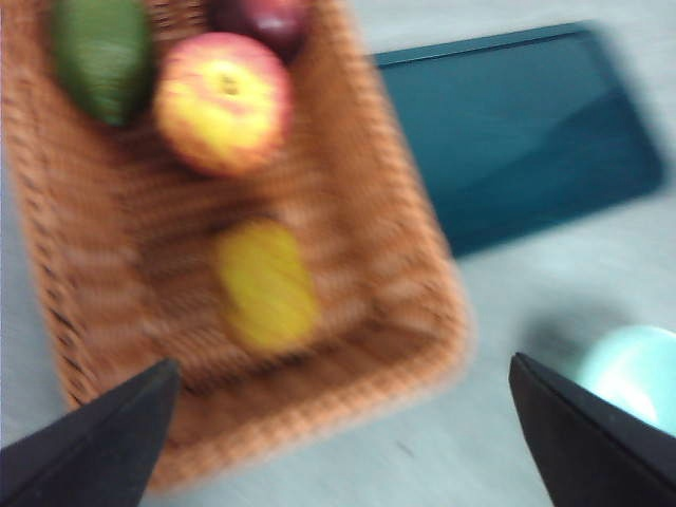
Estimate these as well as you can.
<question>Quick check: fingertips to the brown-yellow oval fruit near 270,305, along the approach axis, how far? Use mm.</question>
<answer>114 mm</answer>
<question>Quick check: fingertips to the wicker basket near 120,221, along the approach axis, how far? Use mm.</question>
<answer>162 mm</answer>
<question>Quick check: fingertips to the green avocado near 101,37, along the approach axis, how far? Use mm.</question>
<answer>168 mm</answer>
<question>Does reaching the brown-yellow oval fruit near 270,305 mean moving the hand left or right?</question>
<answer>left</answer>
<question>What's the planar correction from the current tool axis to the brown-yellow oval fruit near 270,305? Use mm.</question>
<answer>39 mm left, 39 mm down</answer>
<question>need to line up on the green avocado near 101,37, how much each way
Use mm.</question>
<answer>127 mm left, 89 mm up</answer>
